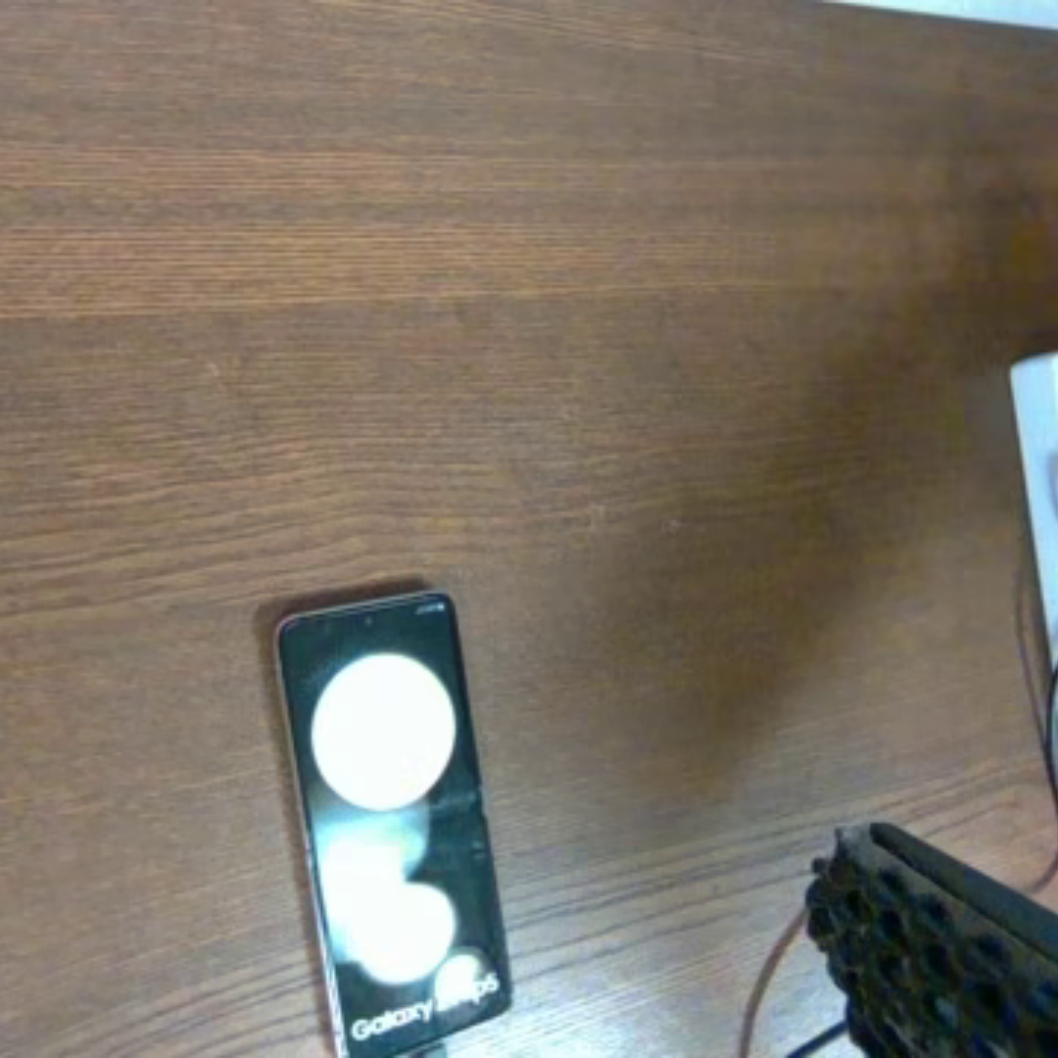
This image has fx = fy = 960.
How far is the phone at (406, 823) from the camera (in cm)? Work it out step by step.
Actual size ≈ 7.0 cm
Endpoints: (307, 839), (484, 812)
Size in pixels = √((484 − 307)² + (839 − 812)²) = 179 px
Distance = focal length × actual size ÷ size in pixels = 960 × 7.0 ÷ 179 = 37.5 cm
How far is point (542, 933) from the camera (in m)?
0.38
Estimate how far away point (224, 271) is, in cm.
35.0
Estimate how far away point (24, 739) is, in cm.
31.2
